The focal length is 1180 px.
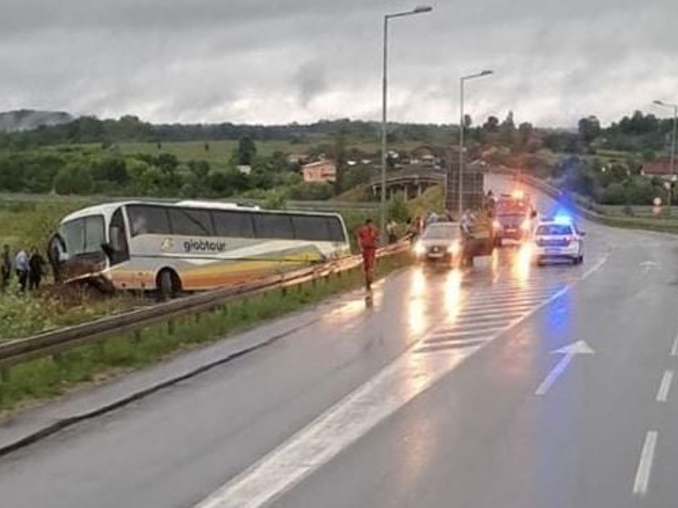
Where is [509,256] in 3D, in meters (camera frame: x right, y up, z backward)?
(7.13, -0.11, -49.41)

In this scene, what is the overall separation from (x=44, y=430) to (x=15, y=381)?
9.09ft

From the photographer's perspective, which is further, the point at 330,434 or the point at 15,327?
the point at 15,327

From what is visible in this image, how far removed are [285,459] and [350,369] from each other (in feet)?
20.2

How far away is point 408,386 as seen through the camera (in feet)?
50.5

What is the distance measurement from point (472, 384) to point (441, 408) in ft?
6.25

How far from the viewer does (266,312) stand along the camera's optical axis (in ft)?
82.4

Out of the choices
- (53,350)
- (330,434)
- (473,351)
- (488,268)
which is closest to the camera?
(330,434)

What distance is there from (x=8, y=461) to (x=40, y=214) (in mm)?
36242

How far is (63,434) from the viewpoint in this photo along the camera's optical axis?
12.3m

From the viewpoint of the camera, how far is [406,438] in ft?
39.3

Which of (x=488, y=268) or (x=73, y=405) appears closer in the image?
(x=73, y=405)

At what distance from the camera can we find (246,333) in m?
21.9

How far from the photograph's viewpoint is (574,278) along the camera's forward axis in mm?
36034

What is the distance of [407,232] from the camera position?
5329 cm

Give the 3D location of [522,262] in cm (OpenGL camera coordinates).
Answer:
(708, -31, -4544)

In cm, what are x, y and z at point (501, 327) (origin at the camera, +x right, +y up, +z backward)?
(308, -139, -2245)

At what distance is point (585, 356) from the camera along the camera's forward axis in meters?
18.3

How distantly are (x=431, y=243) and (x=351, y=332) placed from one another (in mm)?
19831

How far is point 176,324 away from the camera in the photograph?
2150 centimetres

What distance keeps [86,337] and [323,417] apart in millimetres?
5208

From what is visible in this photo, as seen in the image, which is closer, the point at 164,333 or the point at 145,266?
the point at 164,333

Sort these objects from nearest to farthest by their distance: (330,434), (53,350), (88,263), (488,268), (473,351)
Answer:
(330,434), (53,350), (473,351), (88,263), (488,268)
